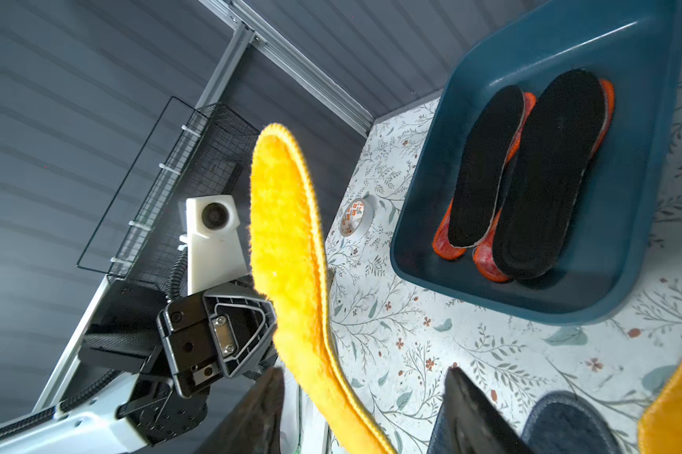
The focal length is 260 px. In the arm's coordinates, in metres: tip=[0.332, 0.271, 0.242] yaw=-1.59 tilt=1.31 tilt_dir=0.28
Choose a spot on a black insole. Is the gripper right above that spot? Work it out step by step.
Black insole: at (497, 125)
Going straight down, the gripper lands at: (577, 435)
Offset right in the picture ≈ 0.059 m (measured in the arm's xy plane; from this camera angle, the point appears left of the landing spot)
Offset up in the picture ≈ 0.319 m
Picture right, in the arm's axes = (cos(yaw), sin(yaw)) = (cos(-1.59), sin(-1.59)) = (-0.019, -1.000)
Picture up, in the arm's axes = (-sin(yaw), cos(yaw)) = (1.000, -0.019)
Move = offset right · picture right + offset up · picture up = 0.059 · (-0.019, -1.000) + 0.319 · (1.000, -0.019) = (0.318, -0.065) m
Goal = tip + move = (0.332, 0.271) + (0.318, -0.065) = (0.650, 0.206) m
Distance to move = √(0.318² + (-0.065)²) = 0.325 m
Lined up (within 0.02 m)? 0.325 ≥ 0.02, so no
